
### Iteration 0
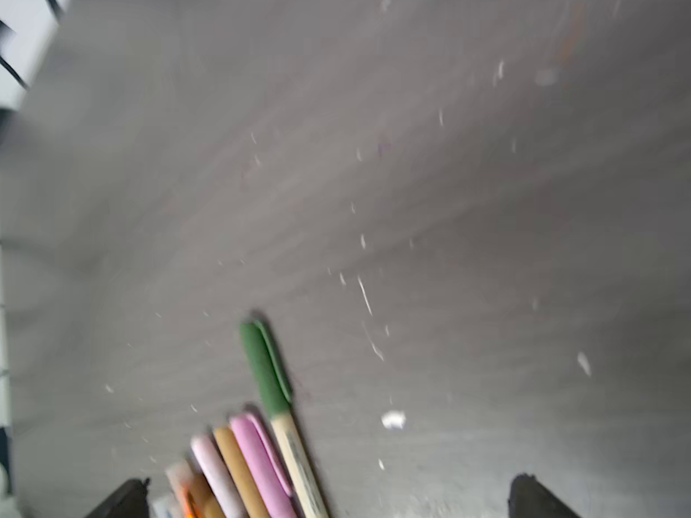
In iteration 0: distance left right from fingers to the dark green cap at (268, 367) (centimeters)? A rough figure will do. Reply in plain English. Seen from the wrist camera, the dark green cap at (268, 367) is offset from the fingertips by 4 centimetres to the left.

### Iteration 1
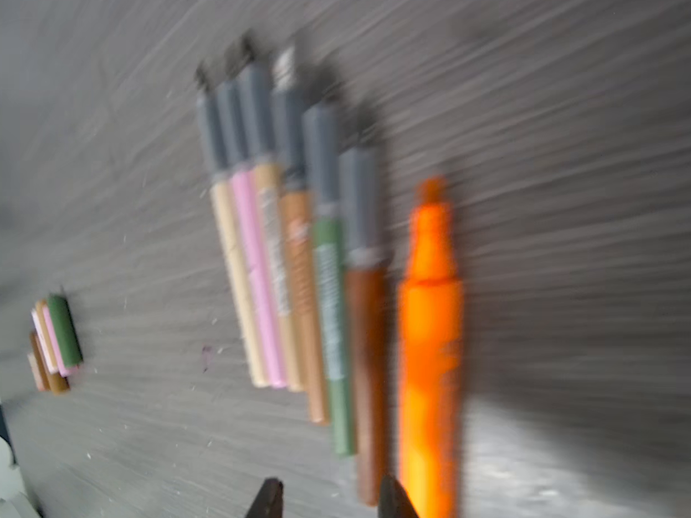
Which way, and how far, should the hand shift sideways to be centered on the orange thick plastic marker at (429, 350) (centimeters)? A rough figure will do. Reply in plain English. The side-to-side move that centers the gripper on the orange thick plastic marker at (429, 350) is 3 centimetres to the right.

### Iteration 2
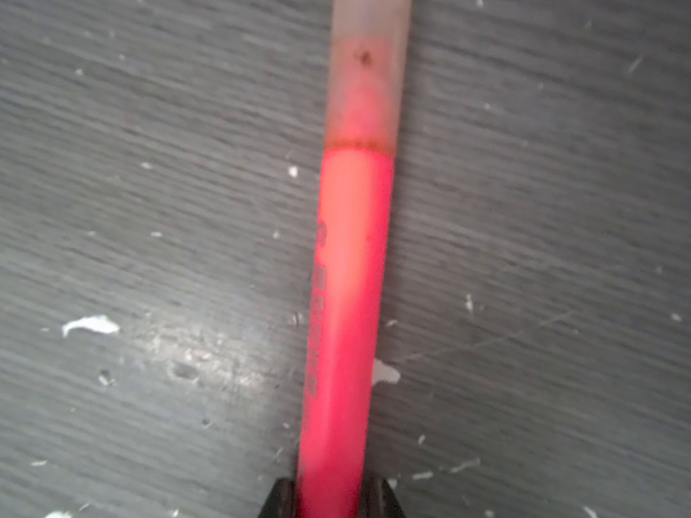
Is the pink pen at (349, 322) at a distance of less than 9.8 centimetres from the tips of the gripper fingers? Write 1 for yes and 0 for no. 1
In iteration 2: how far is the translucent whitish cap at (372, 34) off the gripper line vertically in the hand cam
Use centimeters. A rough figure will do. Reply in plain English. The gripper-frame vertical offset from the gripper line to the translucent whitish cap at (372, 34) comes out to 10 centimetres up.
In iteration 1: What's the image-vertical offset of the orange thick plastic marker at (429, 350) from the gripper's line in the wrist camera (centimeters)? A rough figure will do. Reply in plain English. For the arm to point straight at the orange thick plastic marker at (429, 350), its up/down shift in the gripper's own frame is 3 centimetres up.
